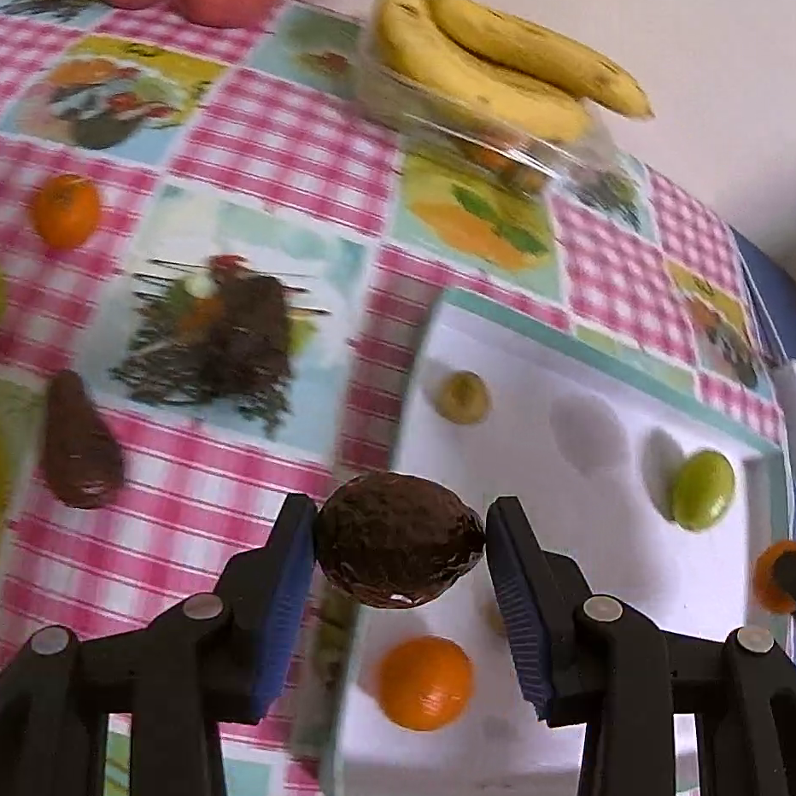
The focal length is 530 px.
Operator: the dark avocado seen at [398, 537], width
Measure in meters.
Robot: It's about 0.03 meters across.
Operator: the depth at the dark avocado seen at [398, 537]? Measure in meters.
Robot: That's 0.10 meters.
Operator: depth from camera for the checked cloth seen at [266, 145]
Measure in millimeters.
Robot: About 272 millimeters from the camera.
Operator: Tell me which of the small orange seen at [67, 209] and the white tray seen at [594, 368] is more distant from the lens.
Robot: The white tray, I'd say.
